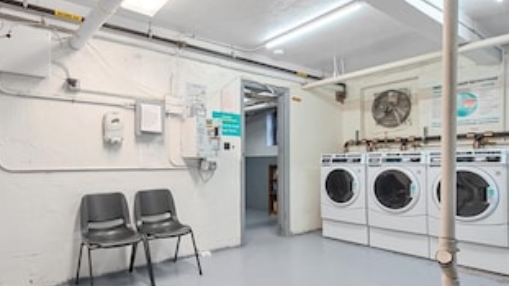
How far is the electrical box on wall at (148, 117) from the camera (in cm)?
318.8
